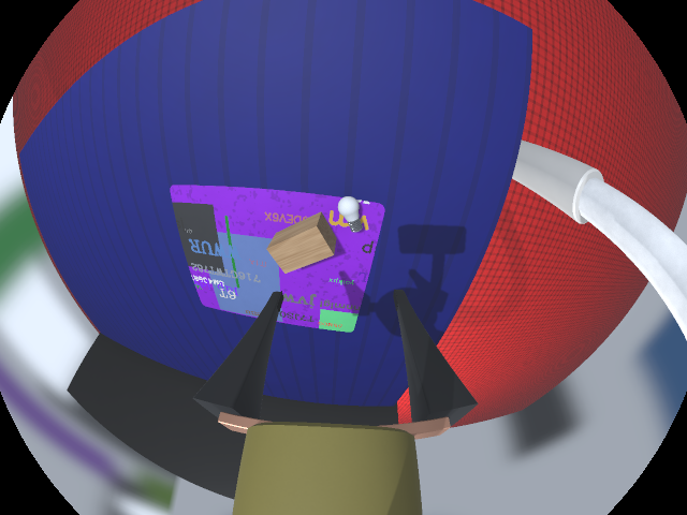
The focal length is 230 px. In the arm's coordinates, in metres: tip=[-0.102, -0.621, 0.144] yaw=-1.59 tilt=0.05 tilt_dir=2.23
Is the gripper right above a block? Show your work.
Block: pixel (303, 244)
Spot straight below the gripper: (344, 220)
Gap right in the picture ≈ -0.043 m
Gap up in the picture ≈ -0.010 m
Picture right, in the arm's axes = (cos(yaw), sin(yaw)) = (cos(-1.59), sin(-1.59)) = (-0.019, -1.000)
Picture up, in the arm's axes = (-sin(yaw), cos(yaw)) = (1.000, -0.019)
Move = gap right × picture right + gap up × picture up = -0.043 × (-0.019, -1.000) + (-0.010) × (1.000, -0.019) = (-0.009, 0.043) m
Target = tip + move = (-0.102, -0.621) + (-0.009, 0.043) = (-0.111, -0.578) m
Length of the move = √((-0.009)² + 0.043²) = 0.044 m
Lined up (within 0.02 m)? 0.044 ≥ 0.02, so no
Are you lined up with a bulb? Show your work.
Bulb: pixel (350, 212)
Spot straight below the gripper: (344, 220)
Gap right in the picture ≈ 0.008 m
Gap up in the picture ≈ 0.018 m
Picture right, in the arm's axes = (cos(yaw), sin(yaw)) = (cos(-1.59), sin(-1.59)) = (-0.019, -1.000)
Picture up, in the arm's axes = (-sin(yaw), cos(yaw)) = (1.000, -0.019)
Move = gap right × picture right + gap up × picture up = 0.008 × (-0.019, -1.000) + 0.018 × (1.000, -0.019) = (0.018, -0.008) m
Target = tip + move = (-0.102, -0.621) + (0.018, -0.008) = (-0.084, -0.629) m
Length of the move = √(0.018² + (-0.008)²) = 0.01970 m
Lined up (within 0.02 m)? 0.01970 < 0.02, so yes
